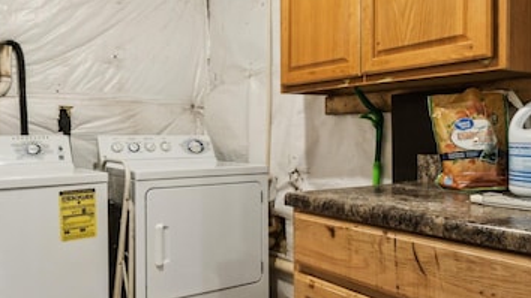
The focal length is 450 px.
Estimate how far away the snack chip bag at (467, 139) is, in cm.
136.4
